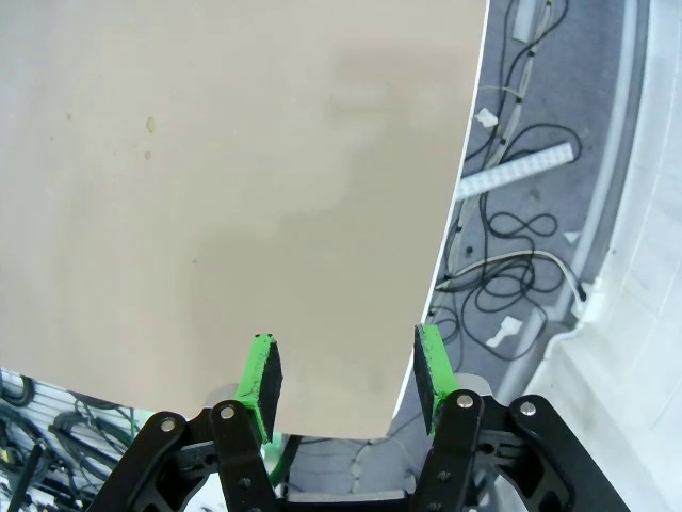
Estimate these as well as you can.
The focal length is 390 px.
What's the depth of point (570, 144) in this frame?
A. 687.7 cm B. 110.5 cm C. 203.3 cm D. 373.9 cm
B.
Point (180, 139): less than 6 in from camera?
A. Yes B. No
B.
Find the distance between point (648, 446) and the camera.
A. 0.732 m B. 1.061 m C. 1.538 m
A.
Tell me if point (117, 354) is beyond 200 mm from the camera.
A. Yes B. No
A.
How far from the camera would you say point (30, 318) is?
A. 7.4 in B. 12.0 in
B.
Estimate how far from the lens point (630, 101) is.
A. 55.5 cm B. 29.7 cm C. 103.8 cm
C.
